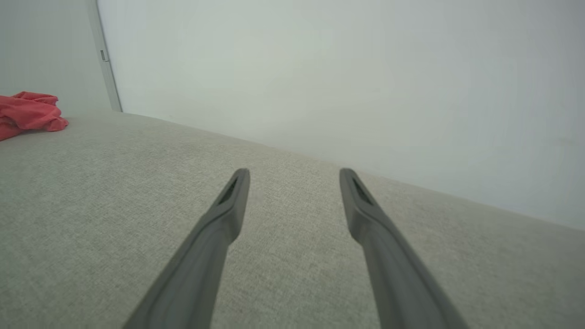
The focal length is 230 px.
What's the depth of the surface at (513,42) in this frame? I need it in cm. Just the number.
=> 31.9
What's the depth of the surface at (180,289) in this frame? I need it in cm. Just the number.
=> 5.8
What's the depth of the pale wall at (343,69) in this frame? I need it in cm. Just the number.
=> 44.2
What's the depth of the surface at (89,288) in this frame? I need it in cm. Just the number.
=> 12.4
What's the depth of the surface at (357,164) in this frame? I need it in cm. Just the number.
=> 49.8
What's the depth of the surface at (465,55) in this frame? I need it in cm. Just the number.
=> 35.1
